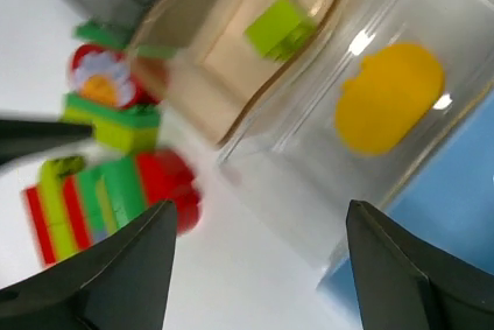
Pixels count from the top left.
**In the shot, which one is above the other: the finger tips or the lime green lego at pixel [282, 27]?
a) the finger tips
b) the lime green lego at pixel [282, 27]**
b) the lime green lego at pixel [282, 27]

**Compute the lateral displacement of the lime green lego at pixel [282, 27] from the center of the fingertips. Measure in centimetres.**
1.1 centimeters right

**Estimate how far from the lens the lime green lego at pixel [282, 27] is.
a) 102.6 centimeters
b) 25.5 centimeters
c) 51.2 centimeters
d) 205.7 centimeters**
b) 25.5 centimeters

